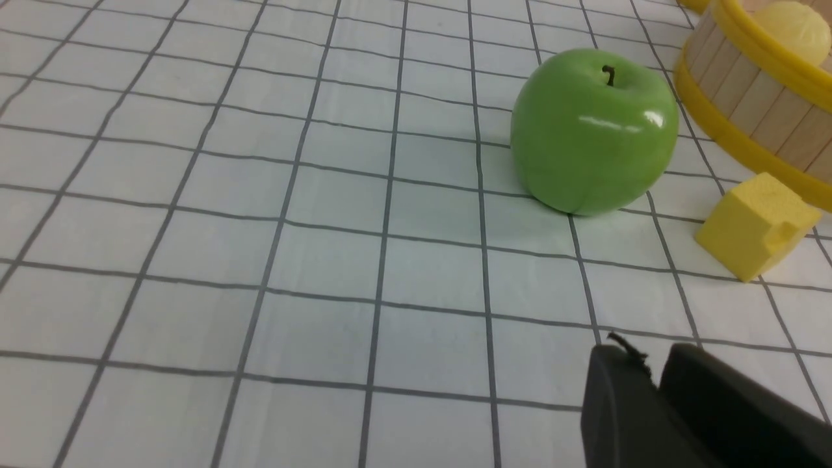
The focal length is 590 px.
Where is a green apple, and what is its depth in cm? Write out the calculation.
Pixel: (596, 116)
Edges: (559, 210), (623, 58)
Apparent size = √((623 − 559)² + (210 − 58)²) = 165 px
Physical size ≈ 7.8 cm
Depth = focal length × physical size ÷ apparent size = 590 × 7.8 ÷ 165 = 27.9 cm
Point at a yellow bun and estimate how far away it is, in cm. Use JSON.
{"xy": [795, 25], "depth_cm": 37.8}
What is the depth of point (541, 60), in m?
0.417
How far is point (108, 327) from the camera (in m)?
0.224
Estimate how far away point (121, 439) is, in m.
0.199
